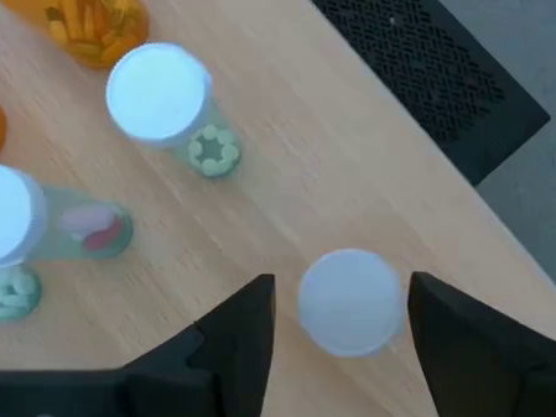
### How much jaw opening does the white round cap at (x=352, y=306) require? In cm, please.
roughly 2.4 centimetres

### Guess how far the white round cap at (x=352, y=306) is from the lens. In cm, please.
roughly 9.3 centimetres

